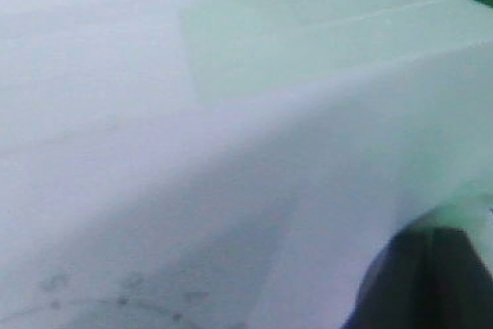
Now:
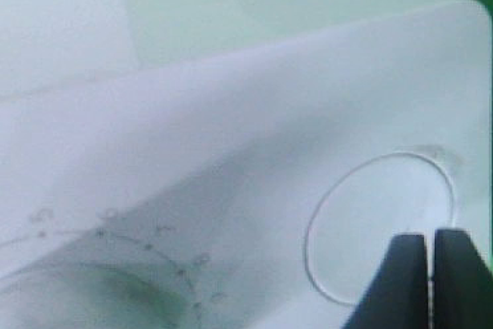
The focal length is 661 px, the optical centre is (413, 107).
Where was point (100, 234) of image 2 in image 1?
[121, 302]
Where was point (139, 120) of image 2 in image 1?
[166, 172]
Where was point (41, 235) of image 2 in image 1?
[55, 305]
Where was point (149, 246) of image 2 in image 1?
[178, 315]
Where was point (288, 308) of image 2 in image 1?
out of view
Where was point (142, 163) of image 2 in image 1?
[169, 221]
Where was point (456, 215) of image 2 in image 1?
out of view
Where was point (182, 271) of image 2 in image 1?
out of view
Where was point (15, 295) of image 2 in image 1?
out of view
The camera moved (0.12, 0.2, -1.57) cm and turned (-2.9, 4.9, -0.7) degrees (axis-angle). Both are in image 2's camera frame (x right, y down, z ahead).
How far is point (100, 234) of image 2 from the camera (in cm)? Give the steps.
In image 1: (121, 302)
Lens distortion: small
With the camera's turn undone = (121, 302) rotated by (2.9, -4.9, 0.7) degrees = (53, 270)
Disparity in x = 53 - 100 = -47 px
Pixels from centre = 53 - 413 = -360 px
Depth = (focal length * move right - pixels from centre * move ahead) / disparity = (661 * 0.12 - (-360) * (-1.57)) / (-47) = (79.32 - 565.2) / (-47) = -485.88 / (-47) = 10.3 cm
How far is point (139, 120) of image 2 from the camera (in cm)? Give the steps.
In image 1: (166, 172)
Lens distortion: small
With the camera's turn undone = (166, 172) rotated by (2.9, -4.9, 0.7) degrees = (100, 137)
Disparity in x = 100 - 139 = -39 px
Pixels from centre = 100 - 413 = -313 px
Depth = (focal length * move right - pixels from centre * move ahead) / disparity = (661 * 0.12 - (-313) * (-1.57)) / (-39) = (79.32 - 491.41) / (-39) = -412.09 / (-39) = 10.6 cm
